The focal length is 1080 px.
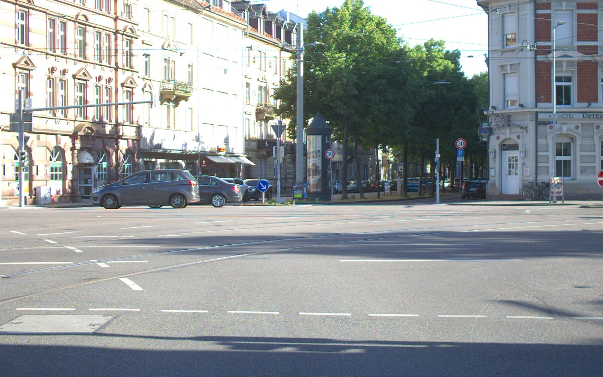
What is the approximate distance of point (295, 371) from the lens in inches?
315

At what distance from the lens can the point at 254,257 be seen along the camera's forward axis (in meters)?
17.4

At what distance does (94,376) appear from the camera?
765cm

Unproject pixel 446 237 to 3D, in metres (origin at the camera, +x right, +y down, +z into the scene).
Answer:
(3.06, 1.09, 22.48)

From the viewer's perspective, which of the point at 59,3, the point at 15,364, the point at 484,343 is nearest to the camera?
the point at 15,364

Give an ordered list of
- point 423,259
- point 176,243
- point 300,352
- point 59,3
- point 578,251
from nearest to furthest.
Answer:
point 300,352 → point 423,259 → point 578,251 → point 176,243 → point 59,3

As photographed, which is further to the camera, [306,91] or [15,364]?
[306,91]

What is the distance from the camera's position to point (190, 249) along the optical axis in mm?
18953

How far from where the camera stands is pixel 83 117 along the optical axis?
67644 mm

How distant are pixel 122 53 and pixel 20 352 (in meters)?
66.4

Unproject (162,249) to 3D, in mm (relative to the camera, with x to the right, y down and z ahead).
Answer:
(-2394, 1131, 18799)

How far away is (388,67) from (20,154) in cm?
2319

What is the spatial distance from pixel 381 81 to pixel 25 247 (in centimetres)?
5163

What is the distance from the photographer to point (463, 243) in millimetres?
20753

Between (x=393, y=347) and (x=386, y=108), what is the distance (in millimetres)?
59930

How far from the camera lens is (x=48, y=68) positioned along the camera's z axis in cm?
6345

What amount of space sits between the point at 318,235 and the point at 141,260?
6.91 m

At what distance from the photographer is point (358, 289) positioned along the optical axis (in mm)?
13134

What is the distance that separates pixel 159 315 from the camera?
1061cm

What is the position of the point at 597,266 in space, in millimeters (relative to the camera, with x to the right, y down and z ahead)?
(4584, 1244, 16537)

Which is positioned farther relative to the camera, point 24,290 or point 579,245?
point 579,245

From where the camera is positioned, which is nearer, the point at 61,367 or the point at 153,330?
the point at 61,367

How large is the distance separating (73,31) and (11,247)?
49212 mm
